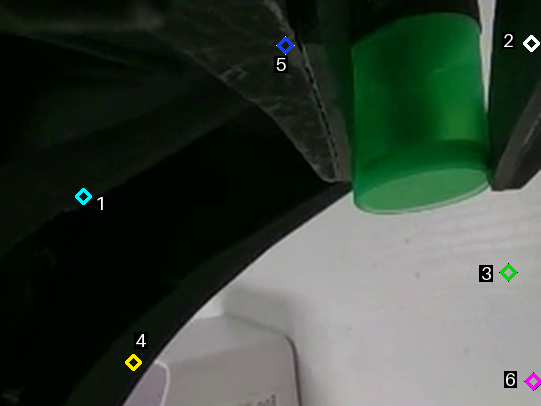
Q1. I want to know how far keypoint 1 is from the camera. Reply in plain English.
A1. Depth: 15.6cm.

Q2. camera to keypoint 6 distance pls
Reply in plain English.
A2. I'd estimate 28.8cm.

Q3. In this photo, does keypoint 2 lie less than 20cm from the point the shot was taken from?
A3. yes

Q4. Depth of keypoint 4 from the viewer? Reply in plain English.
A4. Somewhere near 19.2cm.

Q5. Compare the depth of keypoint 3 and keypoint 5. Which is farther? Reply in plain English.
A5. Keypoint 3, I'd say.

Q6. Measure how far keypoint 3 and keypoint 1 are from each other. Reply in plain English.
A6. Around 18.4cm, point to point.

